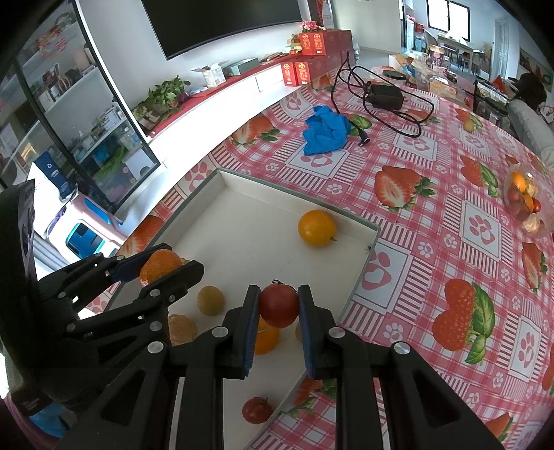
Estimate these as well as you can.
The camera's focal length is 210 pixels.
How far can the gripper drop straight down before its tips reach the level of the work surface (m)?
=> Around 0.064 meters.
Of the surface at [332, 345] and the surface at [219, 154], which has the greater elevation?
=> The surface at [332, 345].
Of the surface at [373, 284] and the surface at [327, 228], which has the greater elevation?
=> The surface at [327, 228].
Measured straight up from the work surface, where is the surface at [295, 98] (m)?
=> Around 0.025 meters.
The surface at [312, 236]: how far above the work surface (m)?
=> Around 0.022 meters.
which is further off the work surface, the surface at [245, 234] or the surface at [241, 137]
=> The surface at [241, 137].
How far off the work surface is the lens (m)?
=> Around 0.191 meters.
